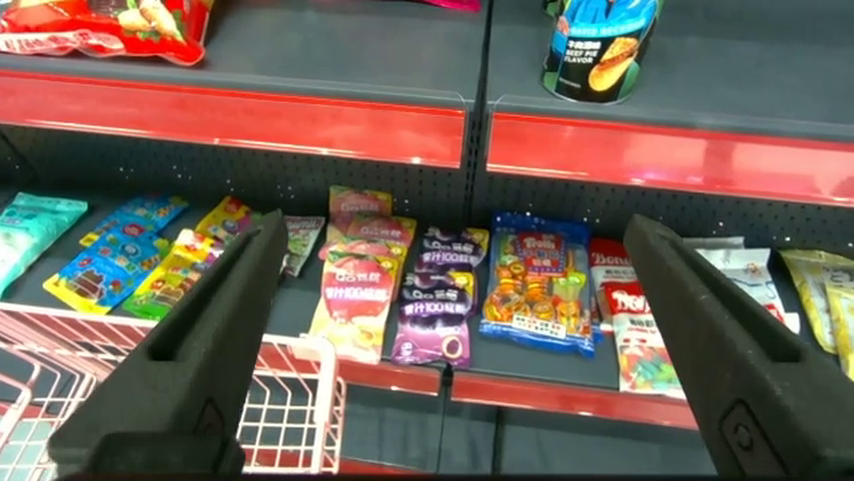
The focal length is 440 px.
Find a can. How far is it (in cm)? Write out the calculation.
Pixel: (603, 27)
Edges: (552, 36), (643, 56)
Apparent size = √((643 - 552)² + (56 - 36)²) = 93 px
Physical size ≈ 6.0 cm
Distance = focal length · physical size / apparent size = 440 · 6.0 / 93 = 28.4 cm
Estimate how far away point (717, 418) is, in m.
0.089
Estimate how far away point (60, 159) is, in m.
0.797
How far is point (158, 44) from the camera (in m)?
0.324
